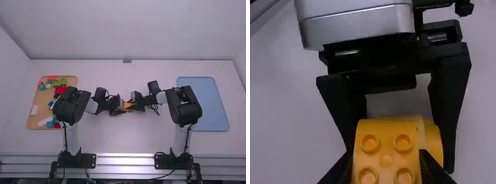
The gap from the gripper tips to the studded yellow block seen at (386, 161) is around 1 centimeter.
